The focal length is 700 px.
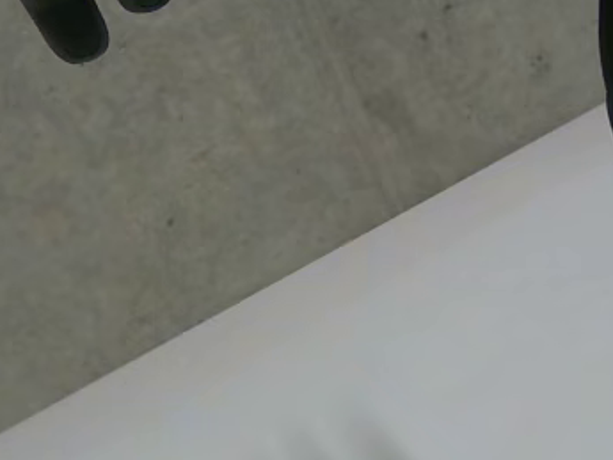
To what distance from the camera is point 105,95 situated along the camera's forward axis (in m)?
0.638

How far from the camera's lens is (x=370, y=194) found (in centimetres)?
70.9

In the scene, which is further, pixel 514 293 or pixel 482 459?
pixel 514 293

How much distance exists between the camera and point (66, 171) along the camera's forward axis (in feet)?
2.095

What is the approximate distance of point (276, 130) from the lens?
0.679 meters

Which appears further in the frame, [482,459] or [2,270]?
[2,270]

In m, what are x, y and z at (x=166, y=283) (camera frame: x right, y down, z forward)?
(-0.132, 0.050, 0.672)

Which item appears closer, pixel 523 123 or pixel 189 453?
pixel 189 453

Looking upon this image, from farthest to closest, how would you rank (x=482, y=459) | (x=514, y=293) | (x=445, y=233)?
(x=445, y=233), (x=514, y=293), (x=482, y=459)

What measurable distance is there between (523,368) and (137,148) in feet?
1.420

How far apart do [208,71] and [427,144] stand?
0.761ft

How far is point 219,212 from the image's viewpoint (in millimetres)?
675

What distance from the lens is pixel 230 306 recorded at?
0.688 m

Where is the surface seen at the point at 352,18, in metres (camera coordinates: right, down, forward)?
(0.046, -0.208, 0.682)

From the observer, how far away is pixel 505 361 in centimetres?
34.9

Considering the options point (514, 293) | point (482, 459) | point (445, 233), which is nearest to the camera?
point (482, 459)

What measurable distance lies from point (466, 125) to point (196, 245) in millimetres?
305

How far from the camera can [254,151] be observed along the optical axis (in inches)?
26.64

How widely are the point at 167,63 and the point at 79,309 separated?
0.791 feet

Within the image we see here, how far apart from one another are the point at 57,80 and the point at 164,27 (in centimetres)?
10.5

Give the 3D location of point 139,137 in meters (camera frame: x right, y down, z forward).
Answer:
(-0.152, -0.085, 0.650)

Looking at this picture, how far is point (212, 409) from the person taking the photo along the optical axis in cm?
47.0

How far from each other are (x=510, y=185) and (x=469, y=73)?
5.84 inches
